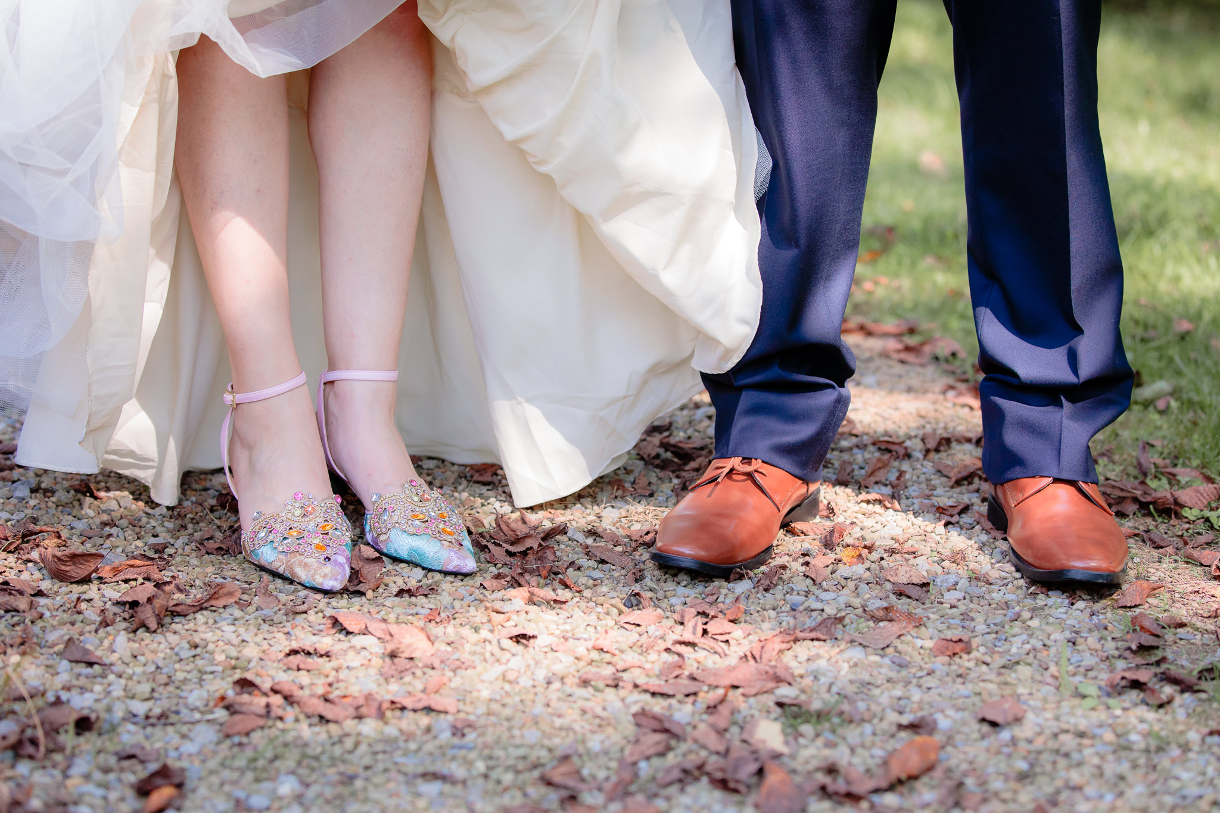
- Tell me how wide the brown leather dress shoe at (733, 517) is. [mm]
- Looks like 98 millimetres.
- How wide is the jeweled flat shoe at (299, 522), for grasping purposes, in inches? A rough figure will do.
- 4 inches or so.
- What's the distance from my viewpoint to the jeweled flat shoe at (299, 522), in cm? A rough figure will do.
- 126 centimetres from the camera.
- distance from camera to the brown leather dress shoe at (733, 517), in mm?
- 1279 millimetres.
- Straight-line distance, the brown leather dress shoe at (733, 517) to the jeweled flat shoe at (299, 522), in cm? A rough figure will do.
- Somewhere around 38 centimetres.
